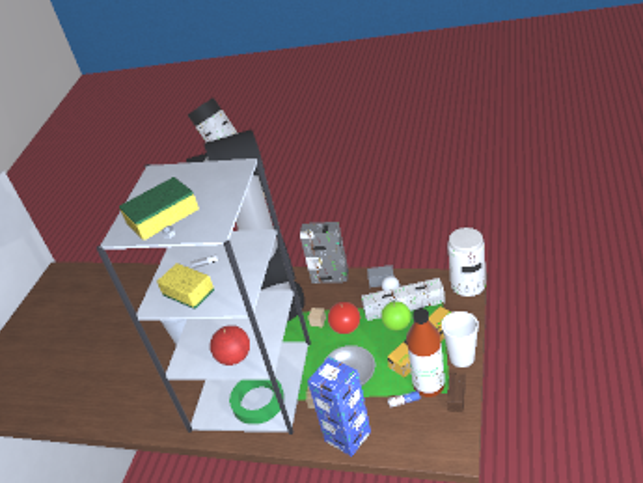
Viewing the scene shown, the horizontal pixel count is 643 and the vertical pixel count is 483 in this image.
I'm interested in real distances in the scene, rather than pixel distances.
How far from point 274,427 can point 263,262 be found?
36.6 cm

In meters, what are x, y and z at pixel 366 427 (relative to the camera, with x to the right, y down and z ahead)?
(0.088, 0.366, 1.341)

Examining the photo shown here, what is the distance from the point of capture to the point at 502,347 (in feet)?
8.278

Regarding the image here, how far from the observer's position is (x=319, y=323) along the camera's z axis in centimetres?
159.7

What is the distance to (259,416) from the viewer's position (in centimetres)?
140.4

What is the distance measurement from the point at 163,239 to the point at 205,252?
234 millimetres

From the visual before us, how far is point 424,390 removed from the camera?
139.2 centimetres

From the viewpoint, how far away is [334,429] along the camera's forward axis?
1301 mm

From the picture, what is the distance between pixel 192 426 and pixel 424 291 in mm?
591

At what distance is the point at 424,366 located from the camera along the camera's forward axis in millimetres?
1341

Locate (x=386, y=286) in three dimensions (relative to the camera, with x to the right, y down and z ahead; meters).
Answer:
(0.156, 0.107, 1.622)

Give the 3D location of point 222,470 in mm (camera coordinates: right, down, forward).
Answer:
(-337, 782, 2333)

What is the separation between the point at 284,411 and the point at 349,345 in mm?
236

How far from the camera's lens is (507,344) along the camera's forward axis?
2532 millimetres

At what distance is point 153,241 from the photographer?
1104 millimetres

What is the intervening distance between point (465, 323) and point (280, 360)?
0.421 metres

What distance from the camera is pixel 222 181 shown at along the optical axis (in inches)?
47.39

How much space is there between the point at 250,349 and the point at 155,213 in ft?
1.258
